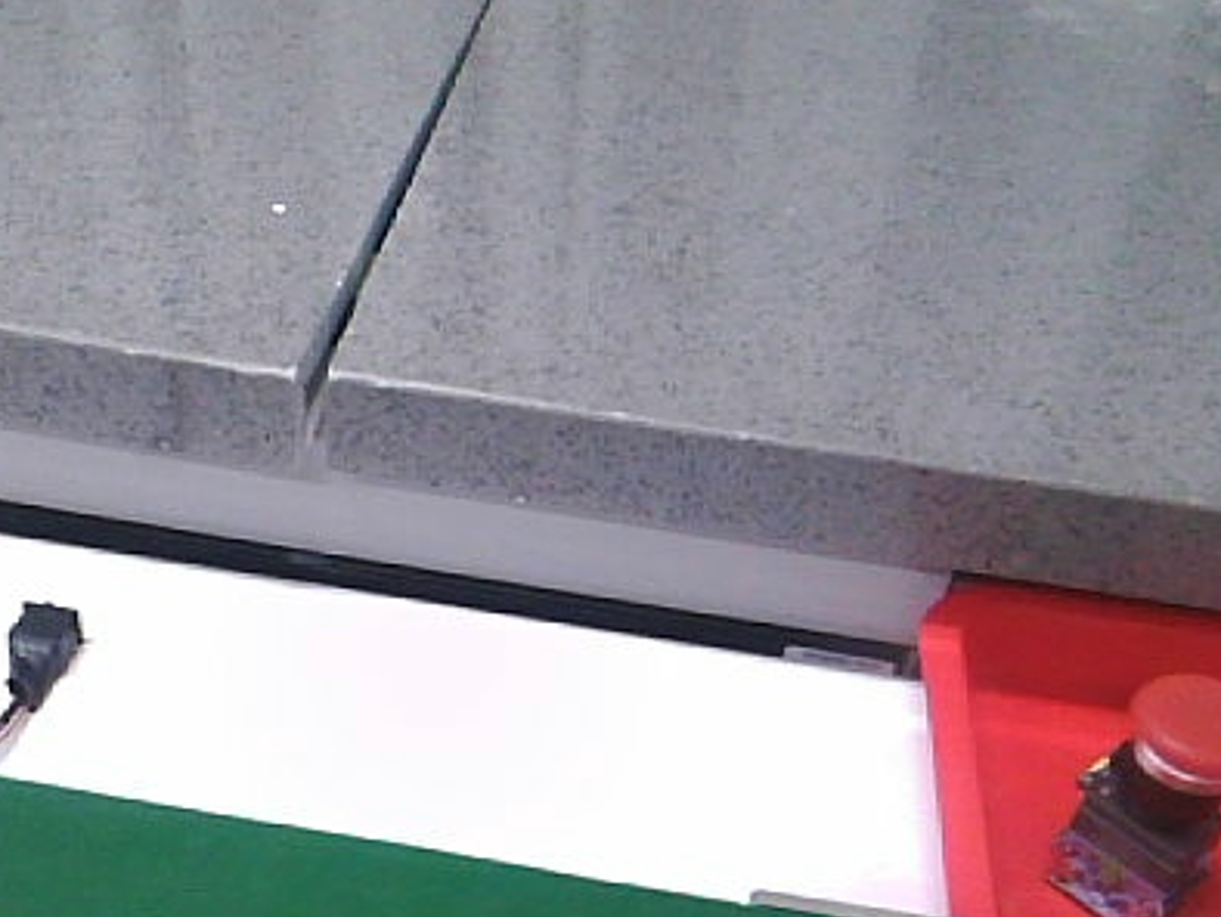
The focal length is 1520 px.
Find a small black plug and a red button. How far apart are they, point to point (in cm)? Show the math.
Small black plug: at (44, 639), depth ≈ 51.1 cm
Red button: at (1207, 732), depth ≈ 41.2 cm
Offset in the image plane ≈ 33.6 cm
Depth offset = 51.1 − 41.2 = 9.9 cm
Straight-line distance = √(offset in the image plane² + depth offset²) = √(33.6² + 9.9²) = 35.0 cm
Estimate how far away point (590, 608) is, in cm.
55.4
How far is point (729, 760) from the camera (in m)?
0.51
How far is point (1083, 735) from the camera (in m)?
0.52
